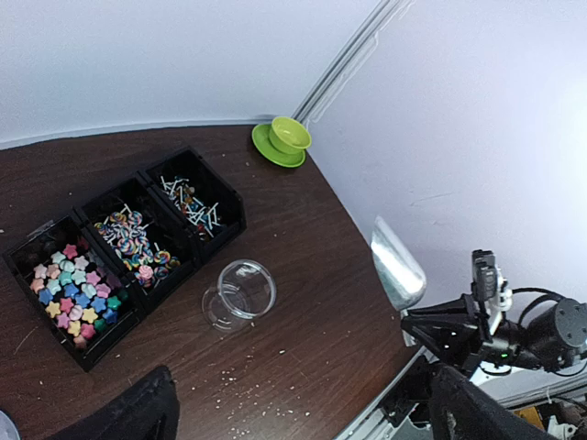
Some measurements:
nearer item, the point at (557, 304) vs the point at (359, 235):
The point at (557, 304)
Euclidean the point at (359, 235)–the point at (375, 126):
28.4 cm
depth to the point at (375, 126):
75.7 cm
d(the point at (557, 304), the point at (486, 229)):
40.4 cm
